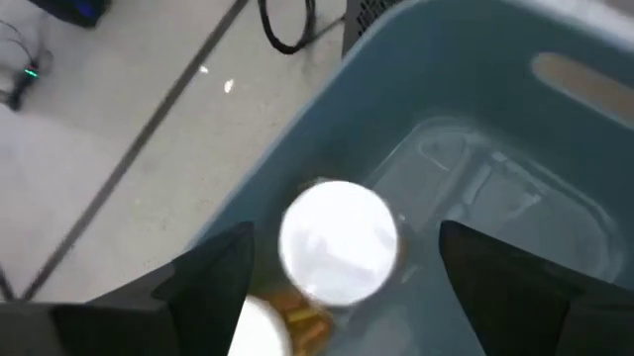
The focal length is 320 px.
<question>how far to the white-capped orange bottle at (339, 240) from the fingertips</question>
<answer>about 0.2 in</answer>
